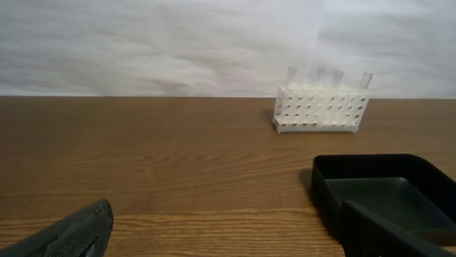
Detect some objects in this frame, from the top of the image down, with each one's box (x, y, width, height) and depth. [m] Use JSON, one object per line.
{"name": "white test tube rack", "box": [273, 68, 100, 65], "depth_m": 0.468}
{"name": "black plastic tray", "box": [312, 154, 144, 92], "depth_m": 0.355}

